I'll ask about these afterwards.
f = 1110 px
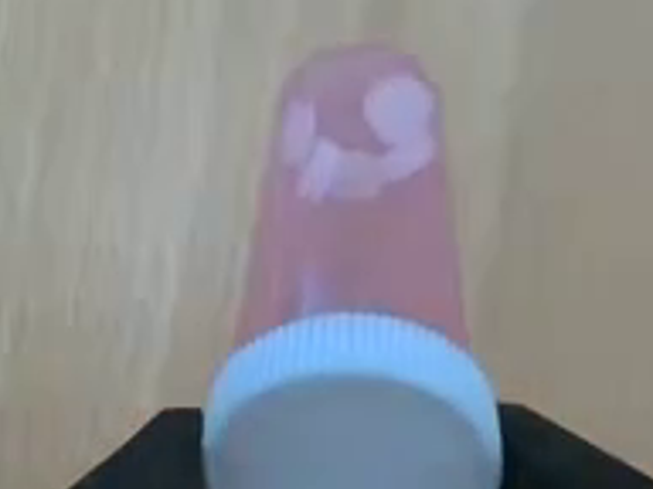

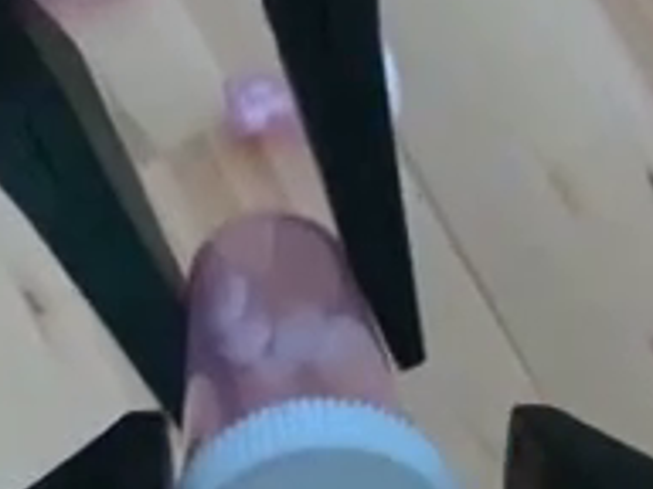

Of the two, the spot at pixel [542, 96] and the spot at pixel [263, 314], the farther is the spot at pixel [542, 96].
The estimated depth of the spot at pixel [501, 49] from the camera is 42.6 cm.
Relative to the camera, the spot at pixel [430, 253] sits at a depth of 40.9 cm.
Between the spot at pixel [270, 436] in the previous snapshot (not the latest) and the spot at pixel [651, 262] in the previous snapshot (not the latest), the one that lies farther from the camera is the spot at pixel [651, 262] in the previous snapshot (not the latest).
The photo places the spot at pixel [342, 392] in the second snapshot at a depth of 9.7 cm.
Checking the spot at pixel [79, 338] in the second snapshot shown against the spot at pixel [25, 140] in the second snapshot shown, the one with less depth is the spot at pixel [25, 140] in the second snapshot shown.
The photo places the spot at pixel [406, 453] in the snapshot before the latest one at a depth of 9.1 cm.
